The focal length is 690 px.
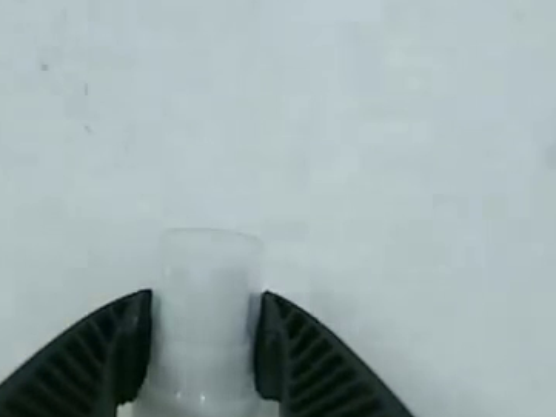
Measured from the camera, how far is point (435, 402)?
0.479 ft

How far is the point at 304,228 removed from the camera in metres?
0.15

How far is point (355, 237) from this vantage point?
0.14 metres

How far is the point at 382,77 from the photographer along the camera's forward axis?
13.9cm

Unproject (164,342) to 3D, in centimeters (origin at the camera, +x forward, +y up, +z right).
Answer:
(13.2, -2.6, -2.2)

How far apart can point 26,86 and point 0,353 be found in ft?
0.21

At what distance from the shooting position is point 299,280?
0.486ft

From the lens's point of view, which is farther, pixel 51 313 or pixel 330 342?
pixel 51 313

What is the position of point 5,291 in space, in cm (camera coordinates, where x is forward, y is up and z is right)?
(16.2, -2.0, -6.6)

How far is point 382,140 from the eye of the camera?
0.462 ft

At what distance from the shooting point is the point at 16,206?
6.24 inches

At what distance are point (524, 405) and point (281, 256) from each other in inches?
2.25

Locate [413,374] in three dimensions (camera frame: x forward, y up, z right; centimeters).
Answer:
(14.6, -3.5, 2.8)

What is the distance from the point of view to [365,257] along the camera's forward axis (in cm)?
14.5

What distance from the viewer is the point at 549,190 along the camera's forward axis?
0.448ft

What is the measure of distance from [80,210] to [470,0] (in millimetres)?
92

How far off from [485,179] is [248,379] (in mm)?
60

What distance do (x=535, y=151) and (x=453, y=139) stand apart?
1.5 centimetres
